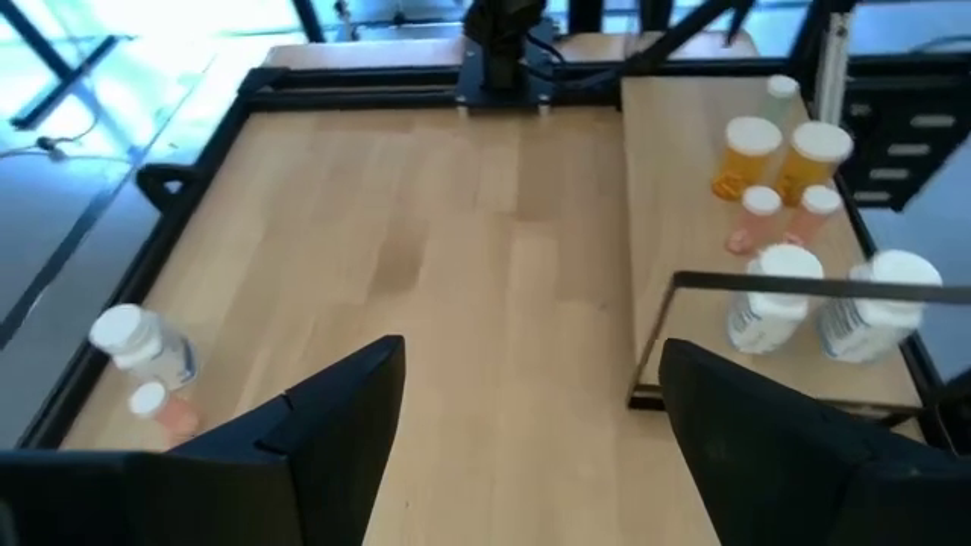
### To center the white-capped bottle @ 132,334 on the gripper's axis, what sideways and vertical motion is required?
Move 298 mm to the left and 121 mm down.

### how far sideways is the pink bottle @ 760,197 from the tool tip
206 mm to the right, approximately.

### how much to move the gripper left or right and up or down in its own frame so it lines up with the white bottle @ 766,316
Aligning the claw with the white bottle @ 766,316 in the gripper's frame takes 181 mm to the right and 85 mm down.

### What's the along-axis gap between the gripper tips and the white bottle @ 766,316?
Around 212 mm to go.

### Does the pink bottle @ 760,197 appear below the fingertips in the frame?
No.

